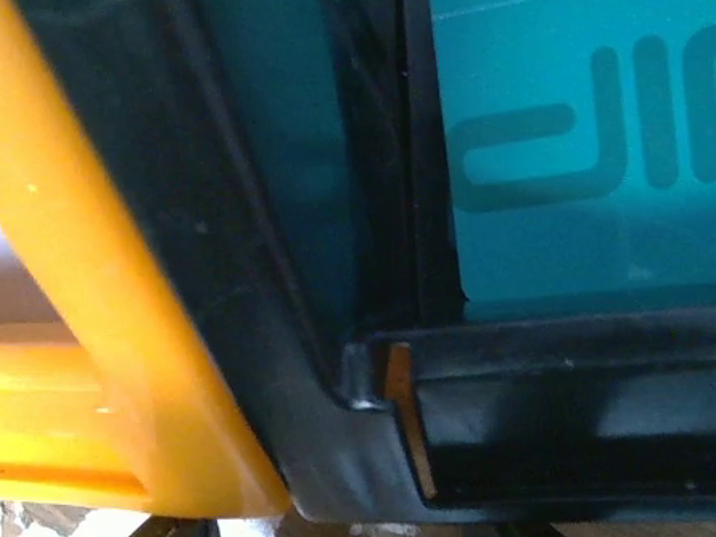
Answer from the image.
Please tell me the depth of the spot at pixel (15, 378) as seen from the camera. ~0.066 m
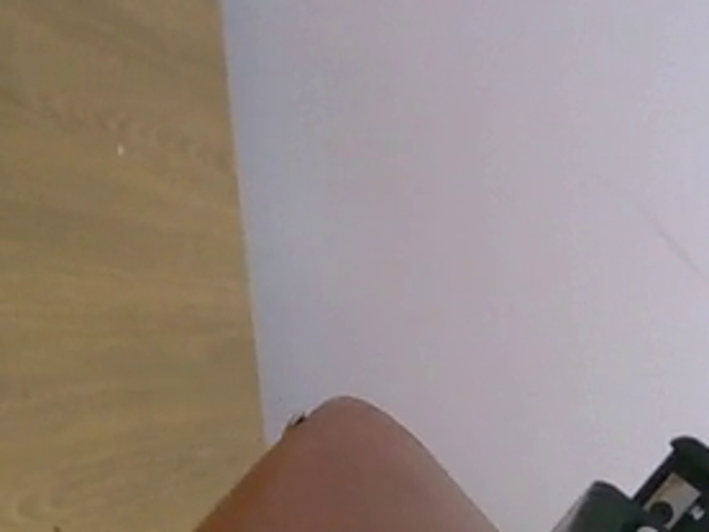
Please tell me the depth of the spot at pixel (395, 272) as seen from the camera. ~0.773 m
